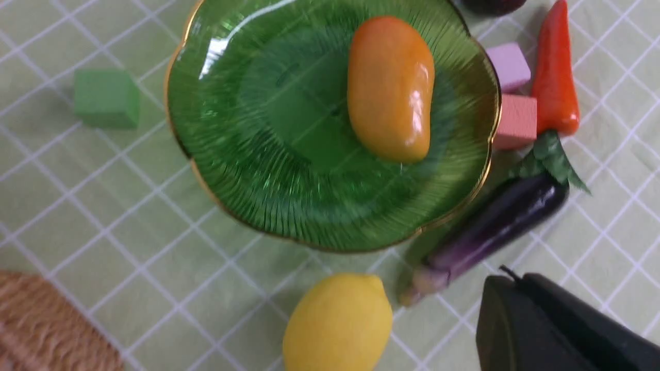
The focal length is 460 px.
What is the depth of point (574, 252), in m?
0.401
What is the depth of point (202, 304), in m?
0.339
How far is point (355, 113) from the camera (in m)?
0.342
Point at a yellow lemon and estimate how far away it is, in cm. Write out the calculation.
Position in the image: (340, 322)
Endpoints: (289, 322), (392, 322)
Span in the image = 392 - 289 = 103 px
True span ~ 6.8 cm
Depth = focal length * true span / span in the image = 460 * 6.8 / 103 = 30.4 cm
